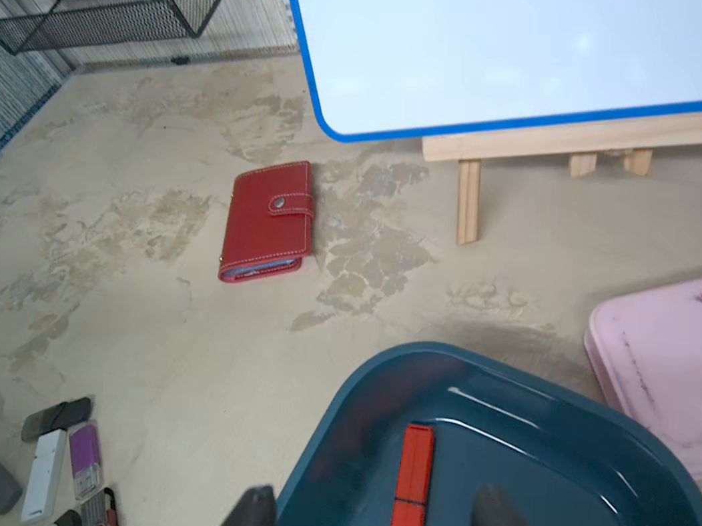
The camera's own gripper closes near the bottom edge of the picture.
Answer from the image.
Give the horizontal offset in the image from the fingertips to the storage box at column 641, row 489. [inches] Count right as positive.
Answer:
+4.7
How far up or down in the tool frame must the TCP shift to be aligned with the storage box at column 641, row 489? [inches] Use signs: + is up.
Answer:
-3.4
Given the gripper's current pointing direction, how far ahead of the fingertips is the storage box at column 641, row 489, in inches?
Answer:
2.9
